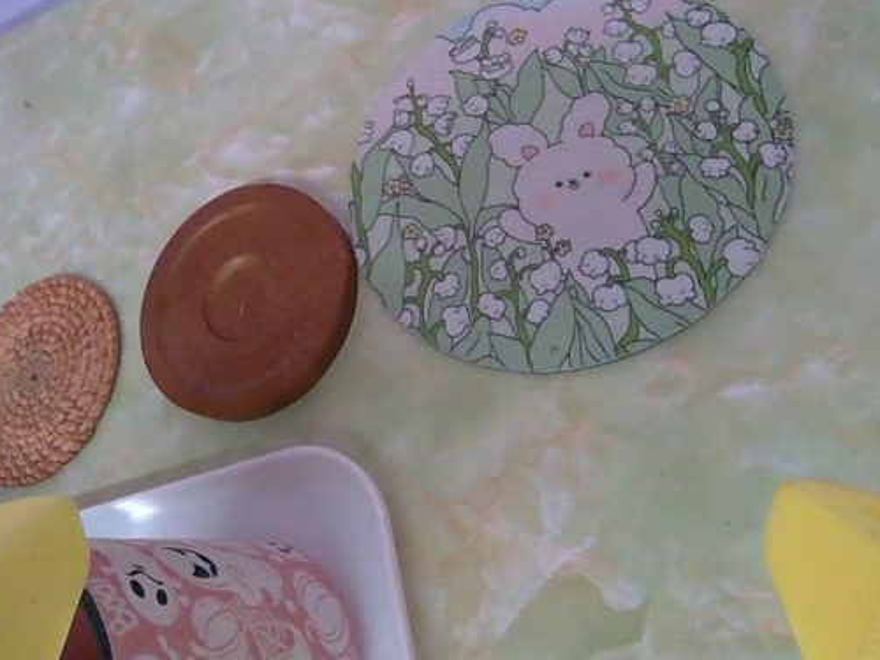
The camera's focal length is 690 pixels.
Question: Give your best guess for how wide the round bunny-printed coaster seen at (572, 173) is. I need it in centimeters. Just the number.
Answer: 18.0

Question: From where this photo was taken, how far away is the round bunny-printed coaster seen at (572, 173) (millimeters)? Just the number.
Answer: 278

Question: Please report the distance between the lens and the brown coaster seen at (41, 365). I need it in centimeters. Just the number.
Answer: 34.5

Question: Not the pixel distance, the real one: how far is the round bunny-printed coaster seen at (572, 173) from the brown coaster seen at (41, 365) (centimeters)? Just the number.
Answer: 27.6

